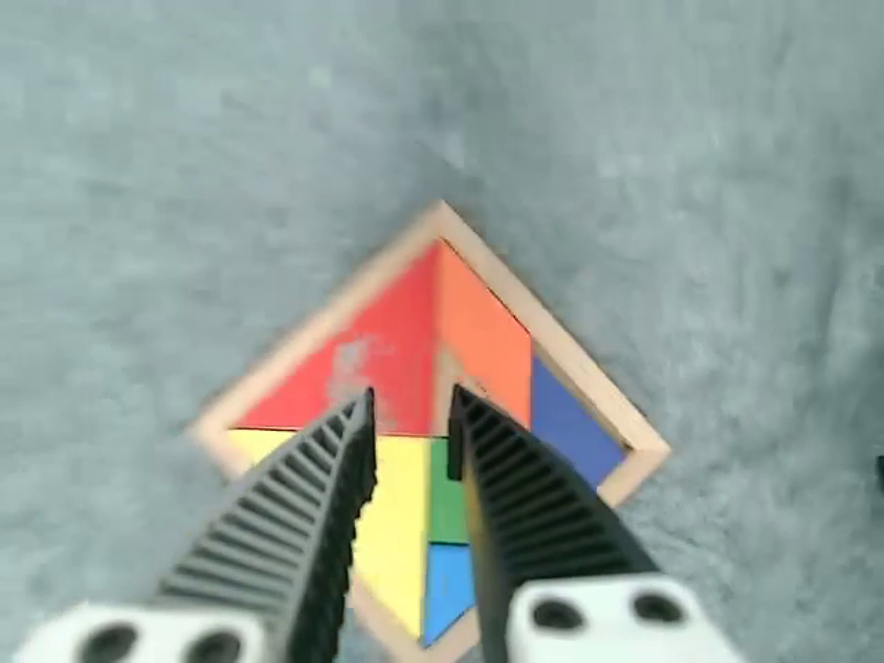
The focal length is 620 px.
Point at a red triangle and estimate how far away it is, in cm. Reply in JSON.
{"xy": [384, 351], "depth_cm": 21.0}
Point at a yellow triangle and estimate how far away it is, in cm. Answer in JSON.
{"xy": [391, 528], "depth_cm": 21.0}
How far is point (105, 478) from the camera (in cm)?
21.8
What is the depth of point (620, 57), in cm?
20.7
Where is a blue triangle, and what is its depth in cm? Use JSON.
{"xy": [449, 597], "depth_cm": 21.0}
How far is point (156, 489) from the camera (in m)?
0.217
